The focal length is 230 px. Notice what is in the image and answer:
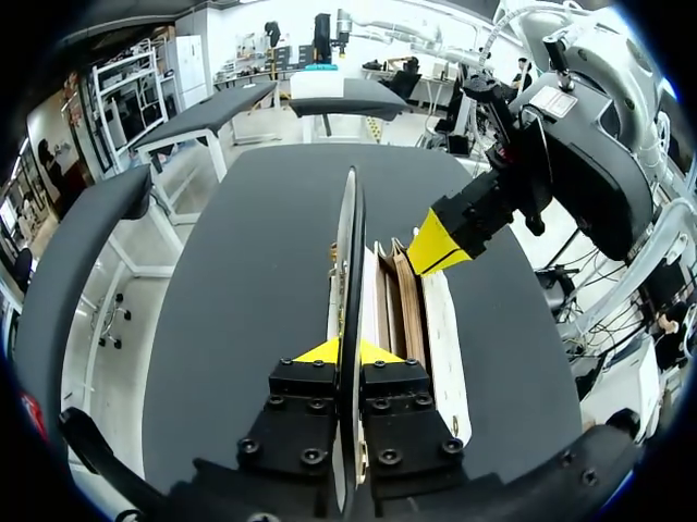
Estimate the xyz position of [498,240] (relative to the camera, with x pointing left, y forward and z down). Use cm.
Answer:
(-32.0, 41.6, -3.8)

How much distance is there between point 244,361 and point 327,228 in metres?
0.261

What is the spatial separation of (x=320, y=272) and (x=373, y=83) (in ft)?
7.063

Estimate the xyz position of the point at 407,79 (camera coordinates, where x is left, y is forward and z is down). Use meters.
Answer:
(-0.984, 2.865, -2.947)

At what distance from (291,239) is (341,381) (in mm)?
328

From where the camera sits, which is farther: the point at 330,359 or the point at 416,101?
the point at 416,101

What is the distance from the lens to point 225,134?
109.94 inches

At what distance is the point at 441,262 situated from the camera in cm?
15.1

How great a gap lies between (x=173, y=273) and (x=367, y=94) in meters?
1.544

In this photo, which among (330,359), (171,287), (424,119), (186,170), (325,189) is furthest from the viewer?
(424,119)

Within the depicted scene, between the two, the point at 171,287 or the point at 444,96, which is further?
the point at 444,96

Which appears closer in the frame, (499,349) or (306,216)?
(499,349)

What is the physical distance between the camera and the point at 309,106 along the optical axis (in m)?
1.135

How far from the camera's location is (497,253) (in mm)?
392

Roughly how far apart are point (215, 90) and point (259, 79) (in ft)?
3.662

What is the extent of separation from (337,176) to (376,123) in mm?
2257

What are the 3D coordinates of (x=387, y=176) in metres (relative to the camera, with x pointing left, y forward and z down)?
(-0.096, 0.535, -0.200)

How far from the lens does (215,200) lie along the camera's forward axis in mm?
459

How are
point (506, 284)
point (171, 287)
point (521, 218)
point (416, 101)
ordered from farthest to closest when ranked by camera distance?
1. point (416, 101)
2. point (521, 218)
3. point (506, 284)
4. point (171, 287)

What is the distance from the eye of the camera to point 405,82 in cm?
291.0

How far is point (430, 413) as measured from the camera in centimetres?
6.1

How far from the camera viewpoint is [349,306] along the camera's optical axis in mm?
99

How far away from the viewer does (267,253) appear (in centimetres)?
36.7
